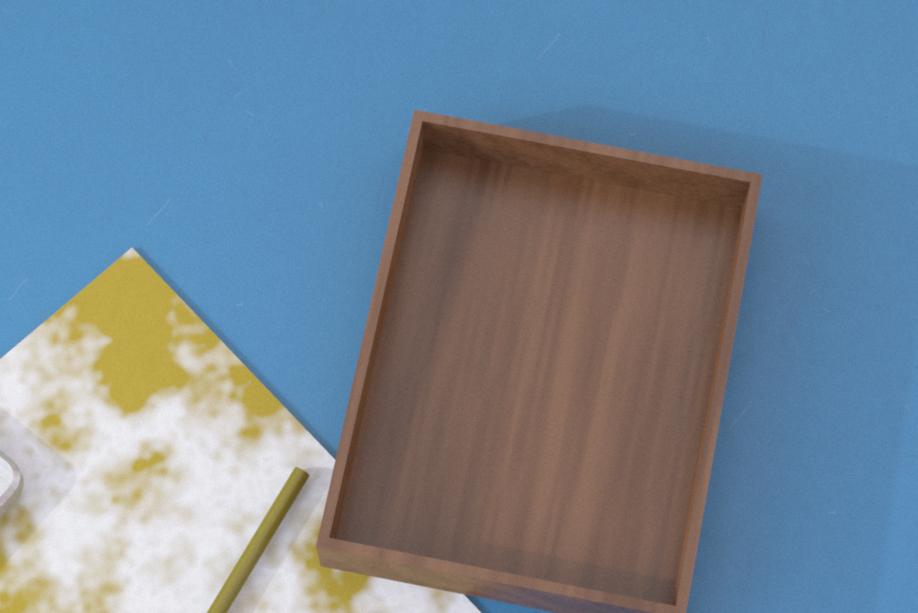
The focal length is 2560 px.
- Estimate how far from the lens the tray near 541,371 is. Use inches. Round it. Return JSON.
- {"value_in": 35}
- Has the surface at 643,441 got more than 20 inches of space between it and the camera? Return JSON.
- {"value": true}
- Please report the distance between the lens and the surface at 708,177. Use inches. Round it. Return JSON.
- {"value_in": 35}
- How much distance separates the camera from the surface at 21,546? Use inches. Round it. Return JSON.
- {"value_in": 35}
